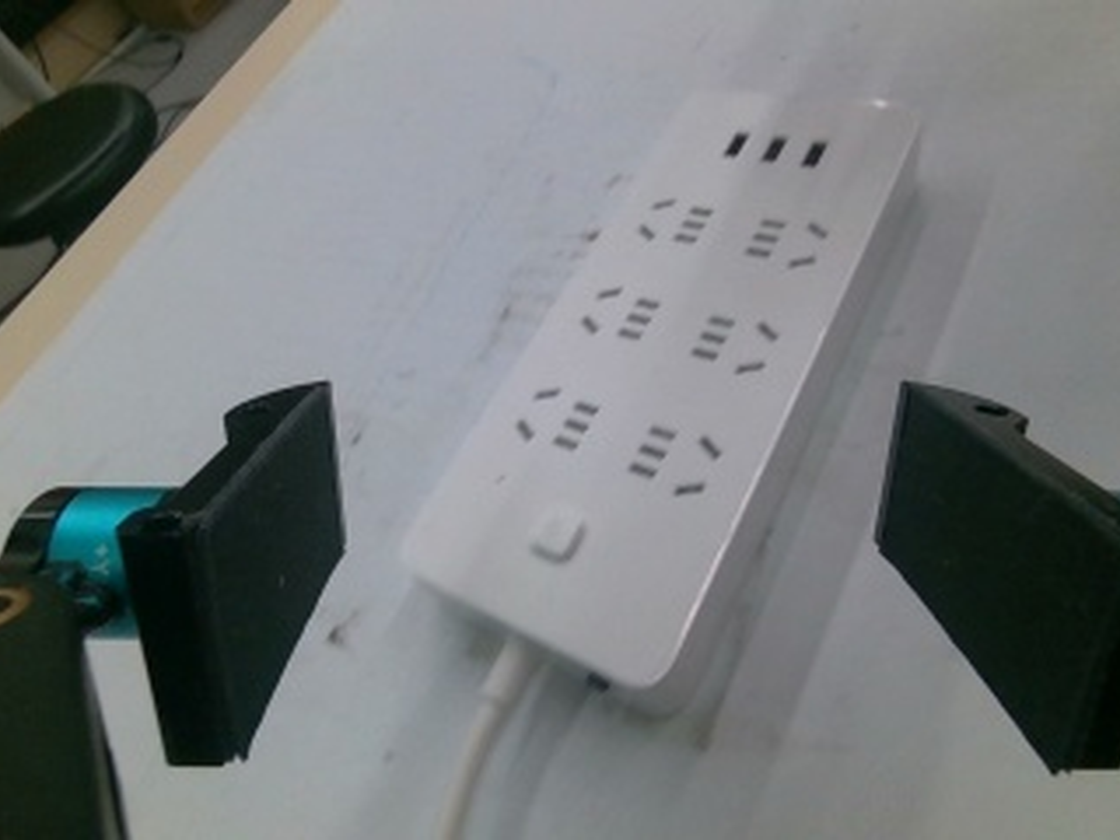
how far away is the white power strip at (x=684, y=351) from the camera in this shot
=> 0.230 m
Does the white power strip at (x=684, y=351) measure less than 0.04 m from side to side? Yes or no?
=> no
